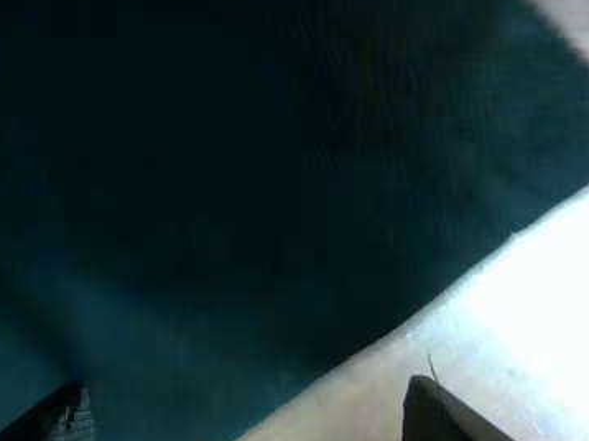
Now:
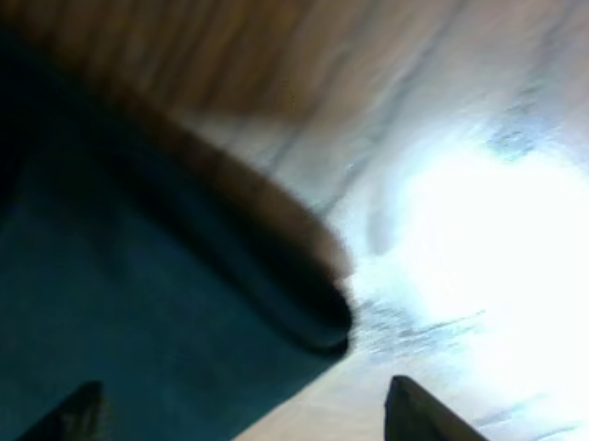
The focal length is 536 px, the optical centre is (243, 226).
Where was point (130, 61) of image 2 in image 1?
out of view
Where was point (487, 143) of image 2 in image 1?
out of view
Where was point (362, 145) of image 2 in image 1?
out of view
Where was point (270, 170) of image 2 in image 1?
out of view
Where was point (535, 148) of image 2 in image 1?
out of view
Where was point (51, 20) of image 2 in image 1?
out of view
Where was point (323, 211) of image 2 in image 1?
out of view
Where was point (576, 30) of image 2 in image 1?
out of view
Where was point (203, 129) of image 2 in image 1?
out of view
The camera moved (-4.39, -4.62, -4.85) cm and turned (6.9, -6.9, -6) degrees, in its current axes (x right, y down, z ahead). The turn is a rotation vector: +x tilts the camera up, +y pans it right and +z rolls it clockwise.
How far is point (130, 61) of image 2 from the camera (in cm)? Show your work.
Match in image 1: out of view, so can't triangulate
Depth by eye ≈ 10.2 cm
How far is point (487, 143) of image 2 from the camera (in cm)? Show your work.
Match in image 1: out of view, so can't triangulate
Depth by eye ≈ 10.2 cm
